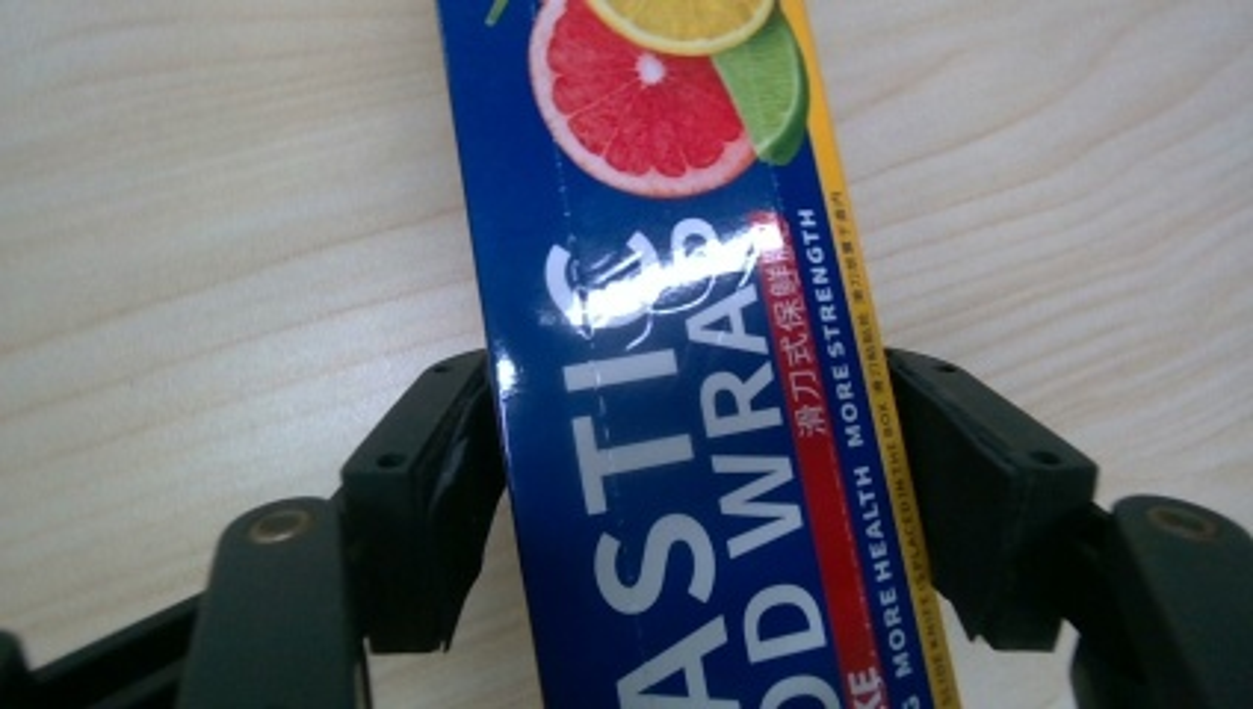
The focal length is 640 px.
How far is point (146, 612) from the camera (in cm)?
11.0
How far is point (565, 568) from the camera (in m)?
0.063
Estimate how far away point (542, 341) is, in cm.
6.7
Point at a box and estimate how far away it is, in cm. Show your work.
Position in the image: (666, 296)
Edges: (494, 388), (875, 324)
Size in the image = sqrt((875 - 494)^2 + (388 - 324)^2) = 386 px
True size: about 4.3 cm
Distance = focal length * true size / size in the image = 640 * 4.3 / 386 = 7.1 cm
